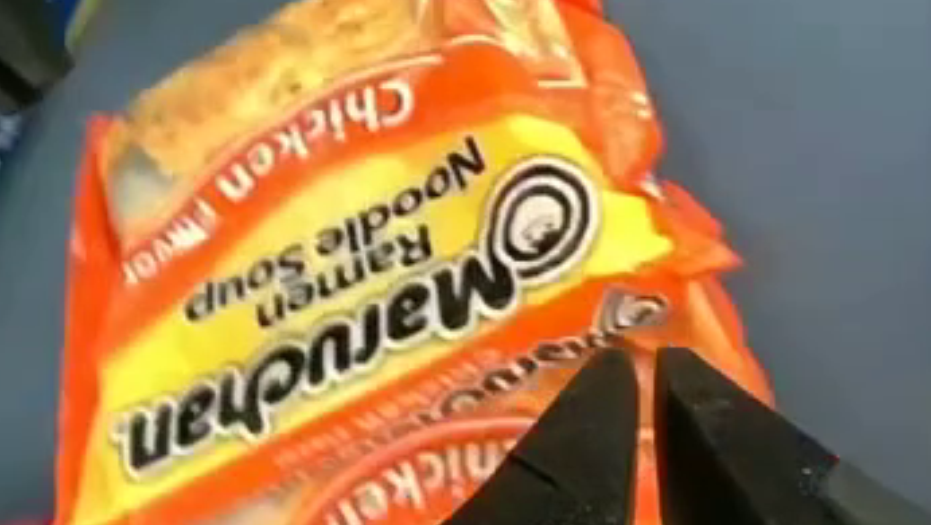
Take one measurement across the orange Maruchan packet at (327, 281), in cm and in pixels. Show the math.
True size ≈ 13.0 cm
Edge pixels: (63, 399), (661, 134)
Size in pixels = sqrt((661 - 63)^2 + (399 - 134)^2) = 654 px
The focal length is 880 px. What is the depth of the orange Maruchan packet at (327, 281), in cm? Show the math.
Distance = focal length * true size / size in pixels = 880 * 13.0 / 654 = 17.5 cm
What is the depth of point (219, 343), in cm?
16.5
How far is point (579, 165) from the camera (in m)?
0.15
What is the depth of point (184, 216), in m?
0.18
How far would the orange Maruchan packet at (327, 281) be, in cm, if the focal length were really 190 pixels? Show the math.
Distance = focal length * true size / size in pixels = 190 * 13.0 / 654 = 3.8 cm
